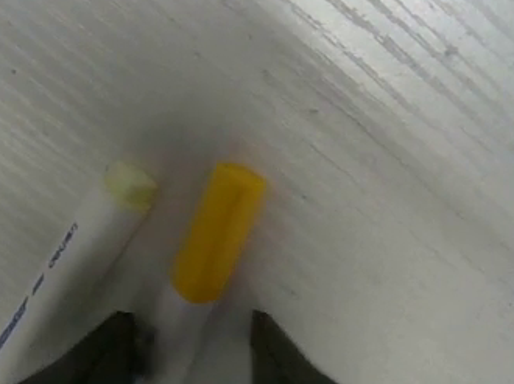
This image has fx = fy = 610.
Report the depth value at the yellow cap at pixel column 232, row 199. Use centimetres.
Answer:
Depth: 13.2 cm.
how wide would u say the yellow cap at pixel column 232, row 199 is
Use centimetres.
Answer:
Probably around 1.2 cm.
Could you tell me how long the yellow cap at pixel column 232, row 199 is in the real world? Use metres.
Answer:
0.033 m, roughly.
